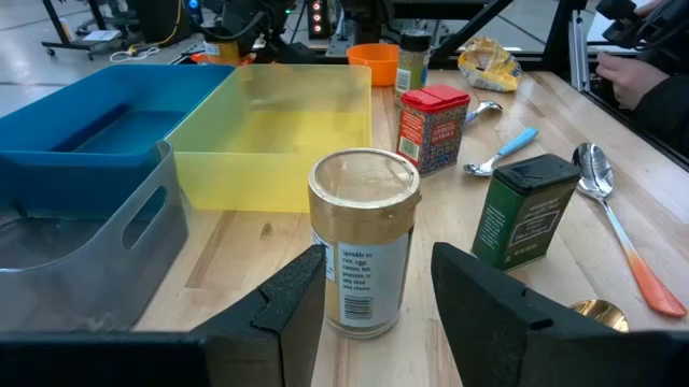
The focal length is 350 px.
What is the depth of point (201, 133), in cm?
37.3
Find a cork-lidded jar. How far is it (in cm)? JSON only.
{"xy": [362, 242], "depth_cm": 17.4}
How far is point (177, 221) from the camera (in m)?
0.29
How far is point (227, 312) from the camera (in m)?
0.07
